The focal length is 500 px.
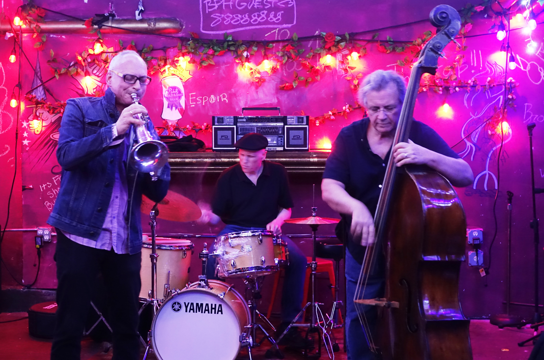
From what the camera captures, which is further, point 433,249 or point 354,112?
point 354,112

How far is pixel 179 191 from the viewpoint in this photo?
5062 millimetres

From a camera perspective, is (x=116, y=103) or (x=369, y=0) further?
(x=369, y=0)

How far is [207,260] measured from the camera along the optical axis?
4094 mm

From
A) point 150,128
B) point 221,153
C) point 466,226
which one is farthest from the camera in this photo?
point 221,153

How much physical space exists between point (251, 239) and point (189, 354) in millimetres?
915

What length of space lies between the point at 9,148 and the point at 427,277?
194 inches

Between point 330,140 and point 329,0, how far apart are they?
1413 mm

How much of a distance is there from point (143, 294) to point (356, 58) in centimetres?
303

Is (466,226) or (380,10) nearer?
(466,226)

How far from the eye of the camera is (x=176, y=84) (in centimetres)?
514

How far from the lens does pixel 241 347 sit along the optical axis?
348 centimetres

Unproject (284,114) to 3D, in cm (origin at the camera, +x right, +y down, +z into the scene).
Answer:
(13, -67, 507)

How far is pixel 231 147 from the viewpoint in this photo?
188 inches

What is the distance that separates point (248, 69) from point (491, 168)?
2593 mm

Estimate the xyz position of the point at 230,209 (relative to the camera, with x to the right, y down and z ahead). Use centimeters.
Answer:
(-38, 27, 454)

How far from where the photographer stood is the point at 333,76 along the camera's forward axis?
5.03 metres

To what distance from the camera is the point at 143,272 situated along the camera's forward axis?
389 cm

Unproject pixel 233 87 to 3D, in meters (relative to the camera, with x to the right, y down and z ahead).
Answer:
(-0.40, -0.96, 5.11)

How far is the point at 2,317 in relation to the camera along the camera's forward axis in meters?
4.96

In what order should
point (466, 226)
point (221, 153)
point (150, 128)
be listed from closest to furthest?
point (466, 226), point (150, 128), point (221, 153)

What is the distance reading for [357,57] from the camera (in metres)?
5.00

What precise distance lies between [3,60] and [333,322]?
14.1 ft
